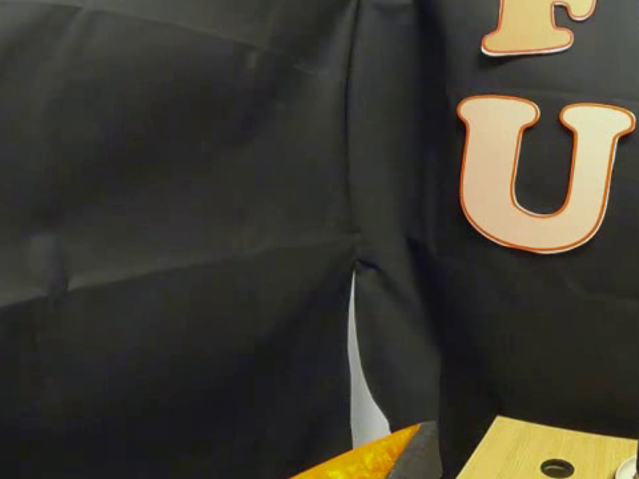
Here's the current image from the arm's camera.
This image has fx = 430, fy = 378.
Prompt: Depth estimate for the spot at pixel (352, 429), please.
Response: About 1.046 m

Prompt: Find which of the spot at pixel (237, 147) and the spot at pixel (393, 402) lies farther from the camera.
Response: The spot at pixel (393, 402)

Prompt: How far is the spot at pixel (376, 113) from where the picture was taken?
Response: About 0.920 m

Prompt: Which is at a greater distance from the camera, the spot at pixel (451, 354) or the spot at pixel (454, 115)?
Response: The spot at pixel (451, 354)

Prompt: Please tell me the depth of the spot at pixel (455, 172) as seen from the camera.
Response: About 0.812 m

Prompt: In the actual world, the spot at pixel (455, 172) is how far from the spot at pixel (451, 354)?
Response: About 0.494 m

